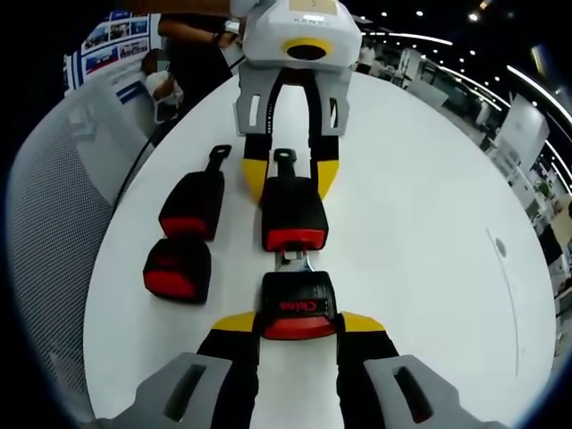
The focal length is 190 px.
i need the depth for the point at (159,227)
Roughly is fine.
about 16 cm
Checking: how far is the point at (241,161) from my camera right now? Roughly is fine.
about 23 cm
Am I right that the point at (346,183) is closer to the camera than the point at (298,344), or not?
no
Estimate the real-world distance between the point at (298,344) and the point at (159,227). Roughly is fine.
about 17 cm
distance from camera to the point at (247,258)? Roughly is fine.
about 16 cm
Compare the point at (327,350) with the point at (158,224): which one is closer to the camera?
the point at (327,350)
